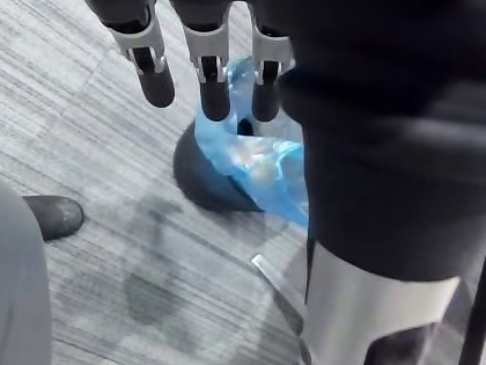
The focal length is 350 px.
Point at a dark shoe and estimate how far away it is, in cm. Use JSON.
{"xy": [58, 213], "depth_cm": 50.1}
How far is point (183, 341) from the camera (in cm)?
59.4
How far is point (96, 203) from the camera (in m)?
0.548
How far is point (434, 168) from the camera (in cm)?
6.2
